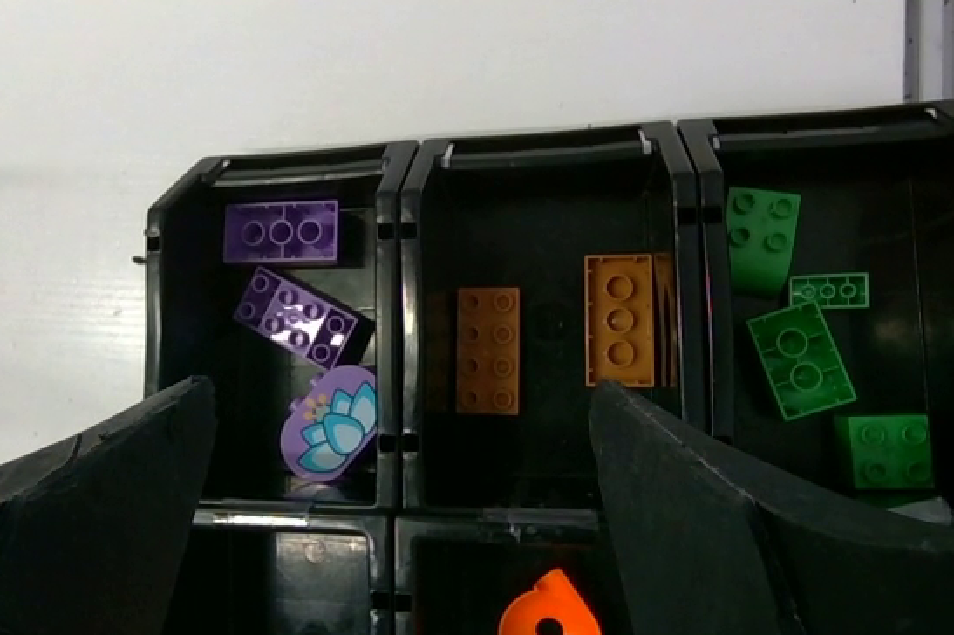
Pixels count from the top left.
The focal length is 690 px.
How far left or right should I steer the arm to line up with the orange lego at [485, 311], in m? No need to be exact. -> 0.04 meters to the right, roughly.
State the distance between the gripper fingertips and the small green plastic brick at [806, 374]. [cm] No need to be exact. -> Estimated at 23 centimeters.
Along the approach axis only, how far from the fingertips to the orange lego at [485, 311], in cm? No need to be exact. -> 14 centimeters along the approach axis.
